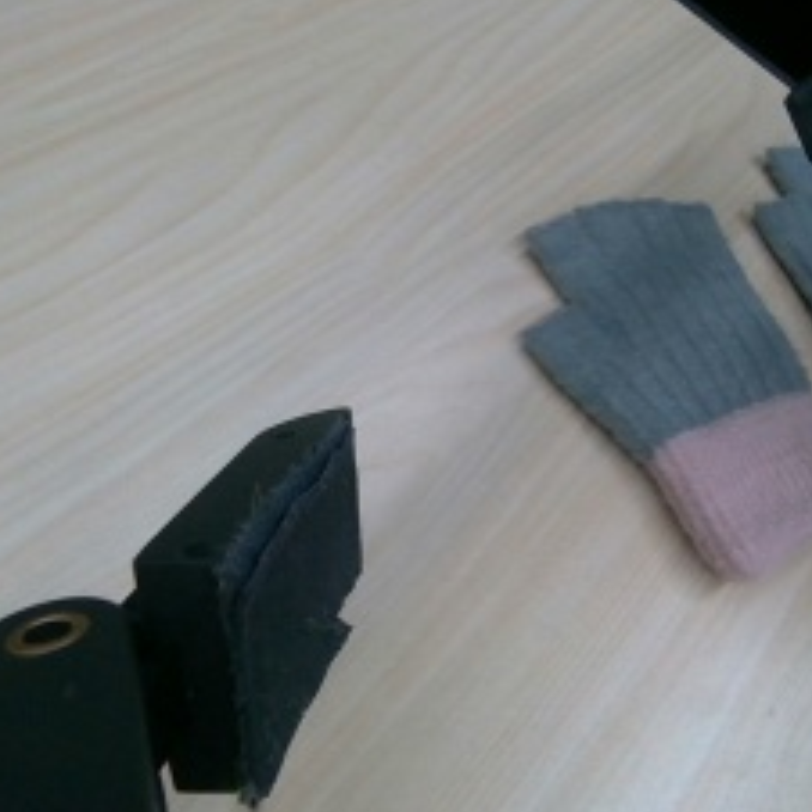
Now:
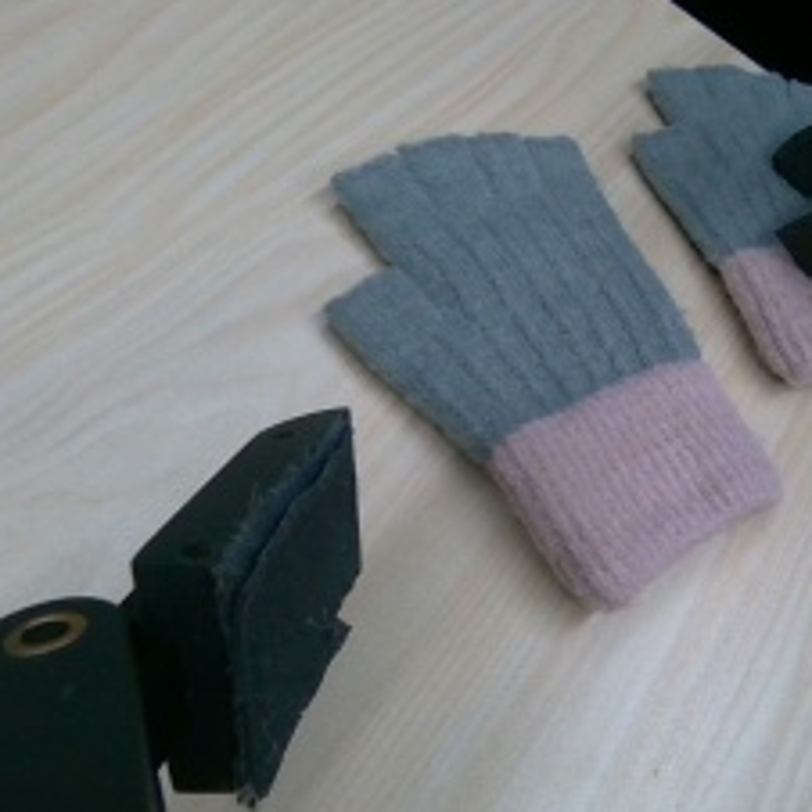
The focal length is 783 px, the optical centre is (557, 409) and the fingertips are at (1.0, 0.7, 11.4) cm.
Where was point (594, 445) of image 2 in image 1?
[731, 454]
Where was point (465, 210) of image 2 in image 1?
[626, 261]
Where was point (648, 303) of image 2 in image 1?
[770, 343]
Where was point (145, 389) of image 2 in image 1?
[393, 388]
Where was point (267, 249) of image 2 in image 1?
[477, 285]
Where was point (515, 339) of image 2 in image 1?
[668, 366]
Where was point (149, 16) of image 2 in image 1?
[383, 94]
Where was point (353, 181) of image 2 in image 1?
[542, 234]
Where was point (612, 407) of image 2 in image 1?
[744, 425]
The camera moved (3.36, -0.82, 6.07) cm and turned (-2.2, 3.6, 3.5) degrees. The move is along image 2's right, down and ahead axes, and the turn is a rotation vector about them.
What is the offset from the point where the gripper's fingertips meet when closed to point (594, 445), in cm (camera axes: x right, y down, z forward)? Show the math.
Match in image 1: (731, 454)
Lens distortion: small
Without the rotation = (731, 454) rotated by (2.2, -3.6, -3.5) degrees = (681, 414)
Disparity in x = 681 − 594 = 87 px
Pixels from centre = 681 − 557 = 124 px
Depth = (focal length × move right − pixels from centre × move ahead) ÷ disparity = (783 × 3.36 − 124 × 6.07) ÷ 87 = (2630.88 − 752.68) ÷ 87 = 1878.2 ÷ 87 = 21.6 cm
Right of the camera = (x − centre x) × depth ÷ focal length = (594 − 557) × 21.6 ÷ 783 = 1.0 cm
Down from the camera = (y − centre y) × depth ÷ focal length = (445 − 409) × 21.6 ÷ 783 = 1.0 cm
Offset = (right, down, depth) − fingertips = (1.0, 1.0, 21.6) − (1.0, 0.7, 11.4) = (0.0, 0.3, 10.2) cm
Between the fingers? no
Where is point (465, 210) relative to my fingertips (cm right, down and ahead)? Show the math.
Match in image 1: (626, 261)
Lens distortion: small
Without the rotation = (626, 261) rotated by (2.2, -3.6, -3.5) degrees = (567, 228)
Disparity in x = 567 − 465 = 102 px
Pixels from centre = 567 − 557 = 10 px
Depth = (focal length × move right − pixels from centre × move ahead) ÷ disparity = (783 × 3.36 − 10 × 6.07) ÷ 102 = (2630.88 − 60.7) ÷ 102 = 2570.18 ÷ 102 = 25.2 cm
Right of the camera = (x − centre x) × depth ÷ focal length = (465 − 557) × 25.2 ÷ 783 = -3.0 cm
Down from the camera = (y − centre y) × depth ÷ focal length = (210 − 409) × 25.2 ÷ 783 = -6.4 cm
Offset = (right, down, depth) − fingertips = (-3.0, -6.4, 25.2) − (1.0, 0.7, 11.4) = (-4.0, -7.1, 13.8) cm
Between the fingers? no
